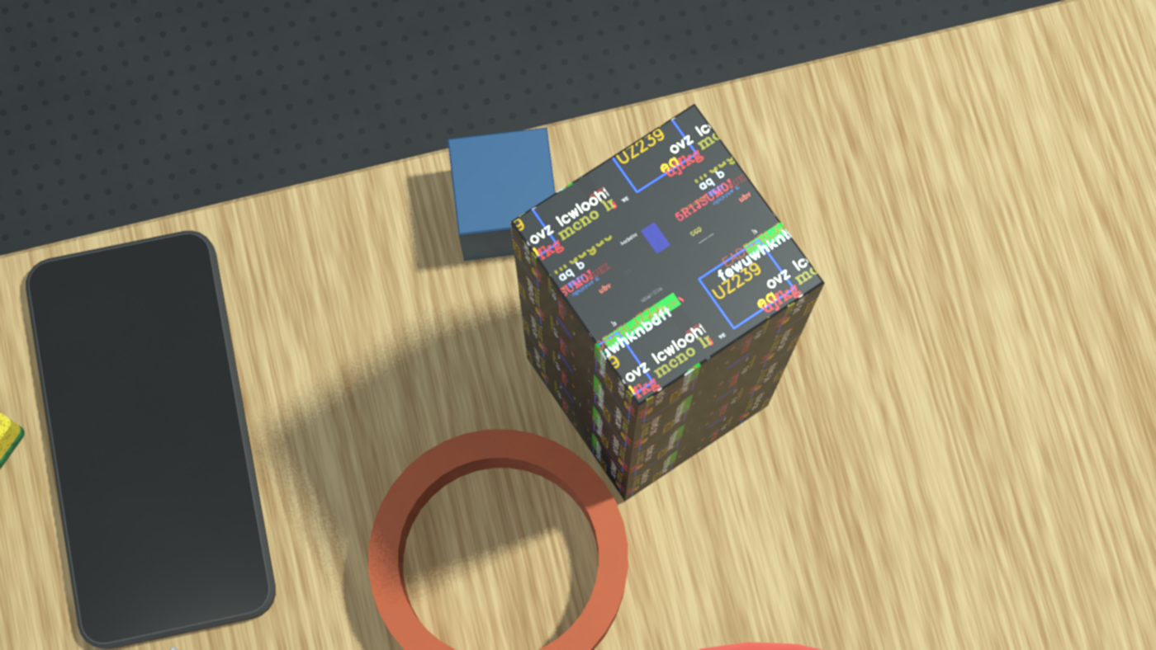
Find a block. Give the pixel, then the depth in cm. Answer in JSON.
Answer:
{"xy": [497, 186], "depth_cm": 78.0}

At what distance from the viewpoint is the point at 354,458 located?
0.795 metres

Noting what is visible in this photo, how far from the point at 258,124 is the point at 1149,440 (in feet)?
3.034

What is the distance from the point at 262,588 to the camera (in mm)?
775

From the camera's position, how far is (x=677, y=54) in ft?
5.176

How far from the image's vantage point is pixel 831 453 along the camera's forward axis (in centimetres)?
79.5

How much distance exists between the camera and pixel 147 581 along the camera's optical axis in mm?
776

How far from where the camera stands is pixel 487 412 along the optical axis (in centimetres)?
79.9

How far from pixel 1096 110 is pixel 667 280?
0.295 meters

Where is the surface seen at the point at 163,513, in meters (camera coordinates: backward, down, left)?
(-0.782, 0.073, 0.161)

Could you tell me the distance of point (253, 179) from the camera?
1.554m

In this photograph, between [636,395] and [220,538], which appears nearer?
[636,395]

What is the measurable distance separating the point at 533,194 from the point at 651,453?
12.5 centimetres

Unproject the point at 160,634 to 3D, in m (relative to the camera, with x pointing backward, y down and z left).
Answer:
(-0.772, 0.119, 0.160)

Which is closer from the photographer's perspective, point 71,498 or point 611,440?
point 611,440

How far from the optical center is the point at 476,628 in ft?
2.557

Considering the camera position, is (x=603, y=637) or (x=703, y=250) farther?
(x=603, y=637)

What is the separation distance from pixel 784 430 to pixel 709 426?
61mm
